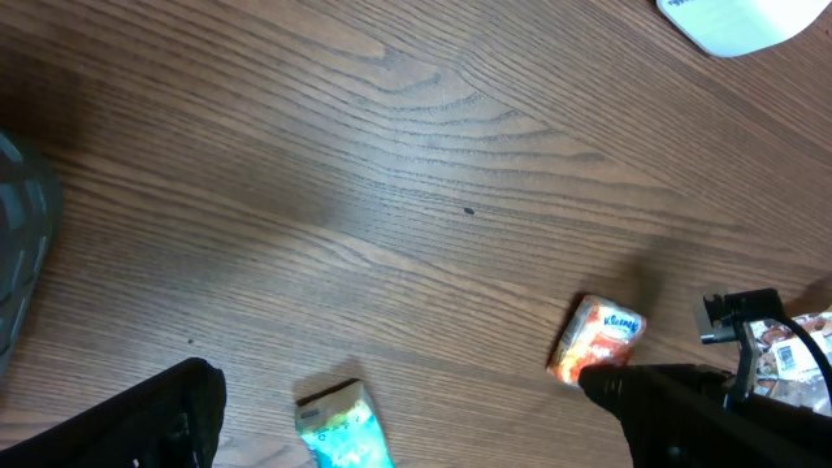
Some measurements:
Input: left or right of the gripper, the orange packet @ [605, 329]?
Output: right
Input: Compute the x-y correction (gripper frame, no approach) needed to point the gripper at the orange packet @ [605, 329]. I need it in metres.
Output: right by 0.146 metres, then down by 0.137 metres
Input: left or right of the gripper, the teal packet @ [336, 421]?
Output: left
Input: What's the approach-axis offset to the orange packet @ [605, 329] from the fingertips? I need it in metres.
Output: 0.191 metres
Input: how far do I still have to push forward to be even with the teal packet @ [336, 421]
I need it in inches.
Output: 4.9 inches
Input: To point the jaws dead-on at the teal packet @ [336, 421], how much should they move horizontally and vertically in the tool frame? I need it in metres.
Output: left by 0.054 metres, then down by 0.162 metres
